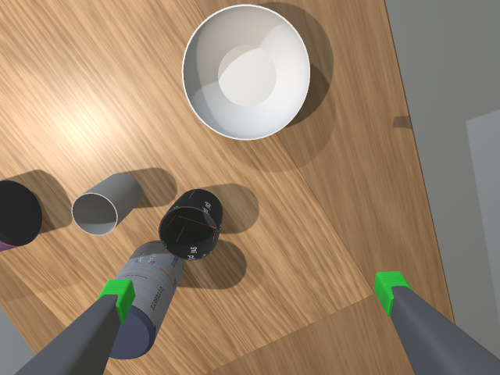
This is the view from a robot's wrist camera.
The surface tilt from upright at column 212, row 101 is 50 deg.
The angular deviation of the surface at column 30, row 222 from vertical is 0 deg.
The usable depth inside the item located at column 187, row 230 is 5.5 cm.
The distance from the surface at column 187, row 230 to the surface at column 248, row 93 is 17.5 cm.
